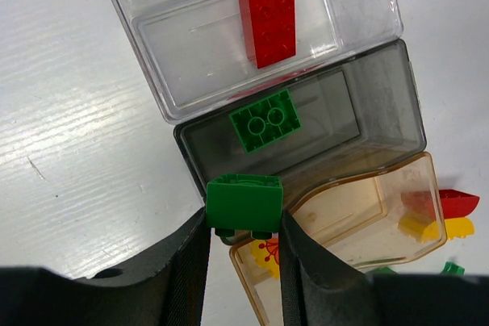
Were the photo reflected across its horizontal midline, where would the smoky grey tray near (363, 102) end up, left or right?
right
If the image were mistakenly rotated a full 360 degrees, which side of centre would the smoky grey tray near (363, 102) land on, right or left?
right
